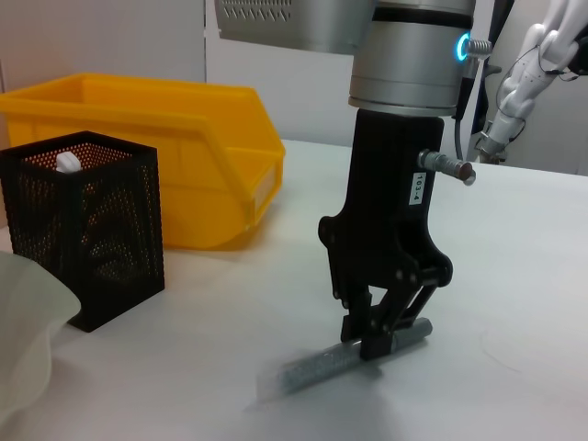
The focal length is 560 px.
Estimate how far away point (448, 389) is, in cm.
33.5
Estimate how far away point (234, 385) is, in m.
0.329
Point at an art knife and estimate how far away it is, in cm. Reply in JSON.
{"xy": [312, 366], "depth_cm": 33.7}
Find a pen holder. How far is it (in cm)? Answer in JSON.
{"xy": [92, 239], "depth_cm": 35.1}
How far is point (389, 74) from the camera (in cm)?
25.7
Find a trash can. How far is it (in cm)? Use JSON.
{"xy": [184, 138], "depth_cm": 43.4}
